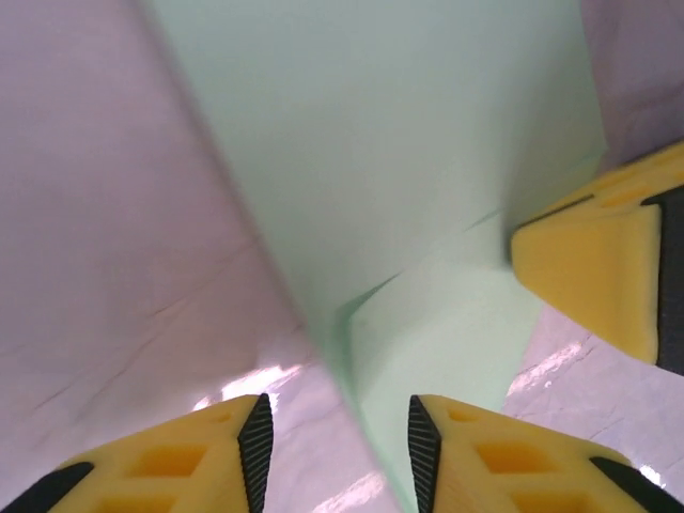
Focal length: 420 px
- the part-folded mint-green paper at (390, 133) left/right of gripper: right
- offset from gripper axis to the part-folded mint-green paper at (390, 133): right: 13 millimetres / up: 55 millimetres
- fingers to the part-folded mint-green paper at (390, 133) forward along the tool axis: 37 millimetres
